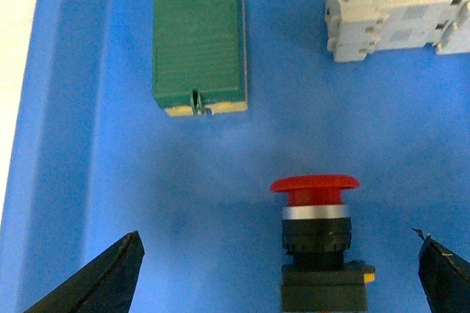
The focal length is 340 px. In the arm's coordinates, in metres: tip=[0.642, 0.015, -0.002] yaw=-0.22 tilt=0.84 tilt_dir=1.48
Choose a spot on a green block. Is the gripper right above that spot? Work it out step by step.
Green block: pixel (199, 75)
Going straight down, the gripper lands at: (277, 245)
Gap right in the picture ≈ -0.034 m
Gap up in the picture ≈ 0.075 m
Picture right, in the arm's axes = (cos(yaw), sin(yaw)) = (cos(-0.22), sin(-0.22)) = (0.976, -0.218)
Picture up, in the arm's axes = (-sin(yaw), cos(yaw)) = (0.218, 0.976)
Move = gap right × picture right + gap up × picture up = -0.034 × (0.976, -0.218) + 0.075 × (0.218, 0.976) = (-0.017, 0.081) m
Target = tip + move = (0.642, 0.015) + (-0.017, 0.081) = (0.625, 0.096) m
Distance to move = √((-0.017)² + 0.081²) = 0.083 m
Lined up (within 0.02 m)? 0.083 ≥ 0.02, so no
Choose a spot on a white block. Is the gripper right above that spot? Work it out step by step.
White block: pixel (390, 1)
Going straight down, the gripper lands at: (277, 245)
Gap right in the picture ≈ 0.051 m
Gap up in the picture ≈ 0.099 m
Picture right, in the arm's axes = (cos(yaw), sin(yaw)) = (cos(-0.22), sin(-0.22)) = (0.976, -0.218)
Picture up, in the arm's axes = (-sin(yaw), cos(yaw)) = (0.218, 0.976)
Move = gap right × picture right + gap up × picture up = 0.051 × (0.976, -0.218) + 0.099 × (0.218, 0.976) = (0.071, 0.086) m
Target = tip + move = (0.642, 0.015) + (0.071, 0.086) = (0.713, 0.101) m
Distance to move = √(0.071² + 0.086²) = 0.112 m
Lined up (within 0.02 m)? 0.112 ≥ 0.02, so no
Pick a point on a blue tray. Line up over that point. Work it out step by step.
Blue tray: pixel (417, 122)
Going straight down, the gripper lands at: (277, 245)
Gap right in the picture ≈ 0.069 m
Gap up in the picture ≈ 0.061 m
Picture right, in the arm's axes = (cos(yaw), sin(yaw)) = (cos(-0.22), sin(-0.22)) = (0.976, -0.218)
Picture up, in the arm's axes = (-sin(yaw), cos(yaw)) = (0.218, 0.976)
Move = gap right × picture right + gap up × picture up = 0.069 × (0.976, -0.218) + 0.061 × (0.218, 0.976) = (0.081, 0.044) m
Target = tip + move = (0.642, 0.015) + (0.081, 0.044) = (0.723, 0.059) m
Distance to move = √(0.081² + 0.044²) = 0.092 m
Lined up already (within 0.02 m)? 0.092 ≥ 0.02, so no
